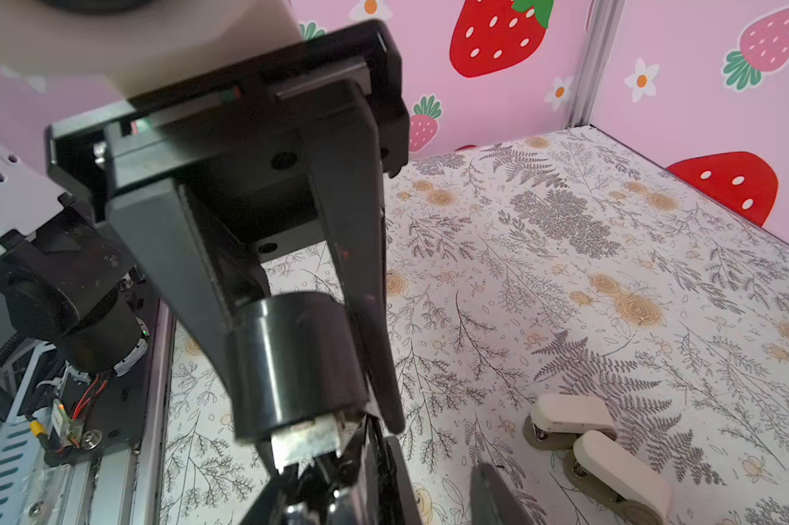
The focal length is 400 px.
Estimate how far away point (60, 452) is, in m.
0.317
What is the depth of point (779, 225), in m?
0.521
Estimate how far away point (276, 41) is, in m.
0.109
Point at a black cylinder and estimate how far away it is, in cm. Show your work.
Location: (289, 364)
Opposite edges: (272, 296), (303, 421)
Span in the image = √((303 − 272)² + (421 − 296)²) = 129 px
Real span ≈ 2.3 cm
Depth = focal length × real span ÷ span in the image = 400 × 2.3 ÷ 129 = 7.1 cm
